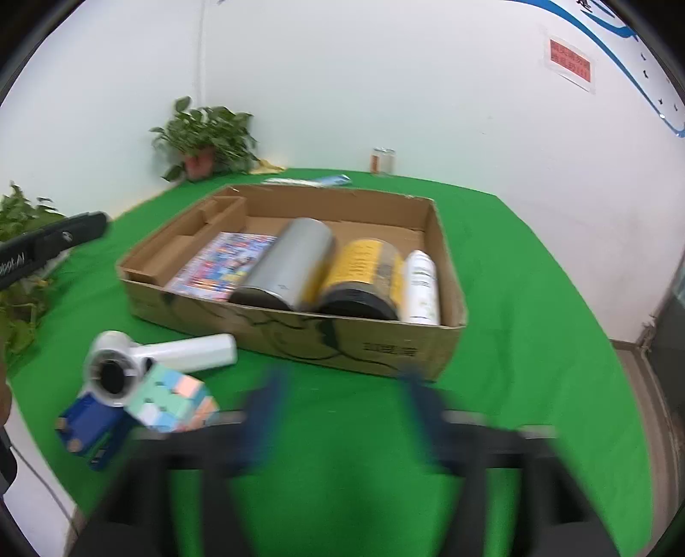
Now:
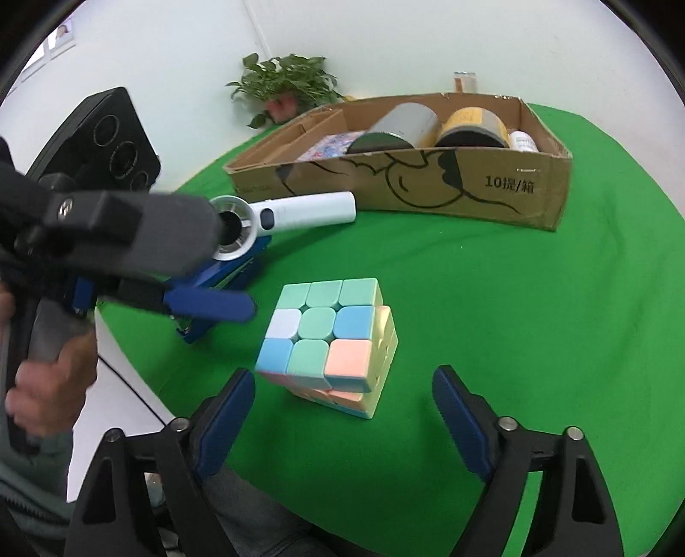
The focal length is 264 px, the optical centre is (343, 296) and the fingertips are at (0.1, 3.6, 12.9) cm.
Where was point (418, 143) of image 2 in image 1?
[300, 295]
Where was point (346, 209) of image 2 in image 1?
[224, 356]
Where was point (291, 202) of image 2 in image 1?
[172, 349]
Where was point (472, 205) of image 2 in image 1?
[350, 362]
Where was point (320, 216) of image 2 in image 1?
[199, 363]
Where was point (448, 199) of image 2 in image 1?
[325, 356]
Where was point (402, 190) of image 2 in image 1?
[280, 343]
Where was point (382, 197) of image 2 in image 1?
[262, 344]
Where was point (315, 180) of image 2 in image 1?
[198, 315]
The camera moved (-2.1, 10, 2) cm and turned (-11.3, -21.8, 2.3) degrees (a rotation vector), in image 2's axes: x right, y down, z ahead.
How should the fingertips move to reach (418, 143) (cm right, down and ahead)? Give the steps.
In image 1: (300, 295)
Lens distortion: too large to triangulate
Depth ≈ 21.9 cm
Right of the camera ≈ 7.4 cm
Down from the camera ≈ -14.9 cm
From the fingertips = (right, down, depth) - fingertips = (7.4, -14.9, 21.9) - (0.1, 3.6, 12.9) = (7.3, -18.5, 9.0) cm
Would the fingertips close on that exact spot? no
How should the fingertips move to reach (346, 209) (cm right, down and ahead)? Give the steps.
In image 1: (224, 356)
Lens distortion: too large to triangulate
Depth ≈ 26.5 cm
Right of the camera ≈ 0.3 cm
Down from the camera ≈ -9.1 cm
From the fingertips = (right, down, depth) - fingertips = (0.3, -9.1, 26.5) - (0.1, 3.6, 12.9) = (0.2, -12.7, 13.6) cm
Would the fingertips close on that exact spot? no
